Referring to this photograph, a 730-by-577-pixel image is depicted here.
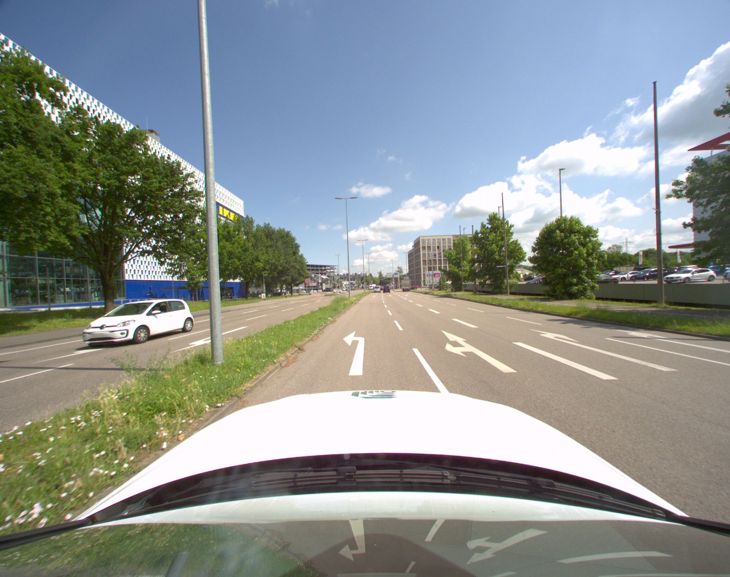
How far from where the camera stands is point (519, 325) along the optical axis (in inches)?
427

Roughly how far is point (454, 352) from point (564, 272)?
765 inches

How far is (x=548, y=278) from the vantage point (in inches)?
870

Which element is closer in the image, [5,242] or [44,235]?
[44,235]

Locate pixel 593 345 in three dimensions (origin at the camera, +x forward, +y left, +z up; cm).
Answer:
(696, -570, -148)

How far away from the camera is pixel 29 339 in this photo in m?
12.4

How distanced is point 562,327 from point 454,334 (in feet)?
15.0

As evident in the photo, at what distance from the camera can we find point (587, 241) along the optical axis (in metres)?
20.9

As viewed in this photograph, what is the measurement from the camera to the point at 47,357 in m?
7.96

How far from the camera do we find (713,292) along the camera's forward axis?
56.3 feet

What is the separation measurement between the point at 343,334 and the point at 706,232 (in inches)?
612

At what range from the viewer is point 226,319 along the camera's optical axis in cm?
1841

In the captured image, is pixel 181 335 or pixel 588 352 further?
pixel 181 335

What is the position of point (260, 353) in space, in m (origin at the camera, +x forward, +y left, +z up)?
(5.40, 2.17, -1.29)

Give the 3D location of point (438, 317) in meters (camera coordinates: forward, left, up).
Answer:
(14.04, -3.50, -1.57)

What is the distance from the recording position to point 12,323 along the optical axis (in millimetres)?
16593

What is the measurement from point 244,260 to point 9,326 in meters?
27.9

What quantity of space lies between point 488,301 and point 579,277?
22.3 ft

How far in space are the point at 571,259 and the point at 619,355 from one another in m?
18.0

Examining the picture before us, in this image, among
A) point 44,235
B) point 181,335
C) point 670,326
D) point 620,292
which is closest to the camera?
point 670,326

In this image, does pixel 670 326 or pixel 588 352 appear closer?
pixel 588 352

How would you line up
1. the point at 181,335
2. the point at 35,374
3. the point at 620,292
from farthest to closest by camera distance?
the point at 620,292 > the point at 181,335 > the point at 35,374

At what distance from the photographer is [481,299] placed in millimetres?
25398
